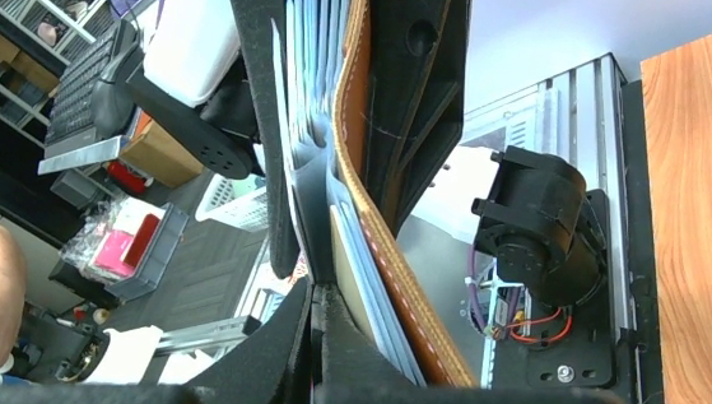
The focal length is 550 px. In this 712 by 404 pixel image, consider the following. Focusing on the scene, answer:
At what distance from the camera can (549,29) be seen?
65.0 centimetres

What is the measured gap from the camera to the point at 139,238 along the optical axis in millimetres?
3557

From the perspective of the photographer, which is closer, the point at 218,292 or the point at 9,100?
the point at 218,292

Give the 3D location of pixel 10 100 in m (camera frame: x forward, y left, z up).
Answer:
(4.181, 2.688, 0.792)

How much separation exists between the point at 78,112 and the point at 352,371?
2.253 ft

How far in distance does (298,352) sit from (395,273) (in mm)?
32

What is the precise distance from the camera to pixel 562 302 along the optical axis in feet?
1.530

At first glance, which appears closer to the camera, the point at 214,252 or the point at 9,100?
the point at 214,252

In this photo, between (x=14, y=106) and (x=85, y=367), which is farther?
(x=14, y=106)

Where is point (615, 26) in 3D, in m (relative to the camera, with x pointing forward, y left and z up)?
(0.627, -0.291, 0.197)

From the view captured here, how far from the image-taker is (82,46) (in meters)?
4.048

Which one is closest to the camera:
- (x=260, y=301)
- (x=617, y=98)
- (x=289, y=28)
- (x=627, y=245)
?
(x=289, y=28)

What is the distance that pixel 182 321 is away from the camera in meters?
2.882

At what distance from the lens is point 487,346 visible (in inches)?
20.20

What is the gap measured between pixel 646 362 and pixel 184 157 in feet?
13.471

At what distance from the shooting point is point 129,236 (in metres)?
3.538

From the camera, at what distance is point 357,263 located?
0.399 feet

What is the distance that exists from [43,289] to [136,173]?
125.0 centimetres

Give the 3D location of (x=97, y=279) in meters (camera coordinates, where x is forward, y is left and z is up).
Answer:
(3.539, 1.708, -0.513)

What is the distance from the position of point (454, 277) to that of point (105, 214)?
3.702 m

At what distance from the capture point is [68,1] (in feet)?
13.149

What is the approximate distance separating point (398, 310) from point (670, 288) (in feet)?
1.331

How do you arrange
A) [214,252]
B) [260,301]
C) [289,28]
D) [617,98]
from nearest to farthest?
[289,28], [617,98], [260,301], [214,252]
